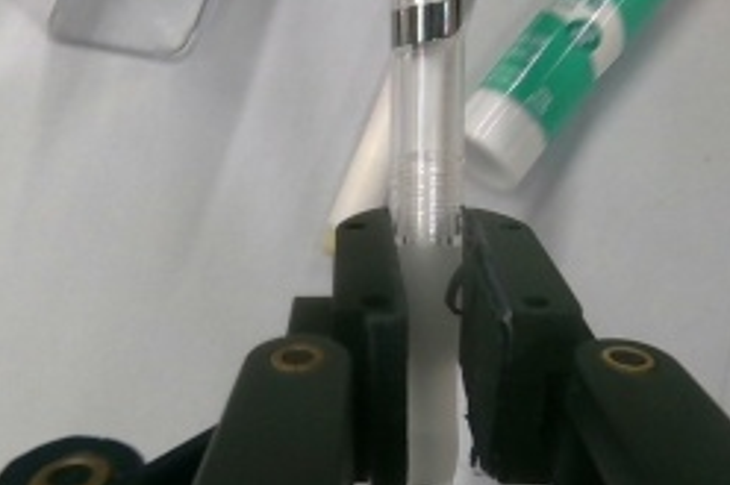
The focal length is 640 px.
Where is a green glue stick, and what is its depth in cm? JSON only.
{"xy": [537, 86], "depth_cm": 16.1}
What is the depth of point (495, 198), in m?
0.182
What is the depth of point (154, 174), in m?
0.204
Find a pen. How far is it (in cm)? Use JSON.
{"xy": [428, 42], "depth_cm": 8.7}
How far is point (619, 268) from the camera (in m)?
0.172
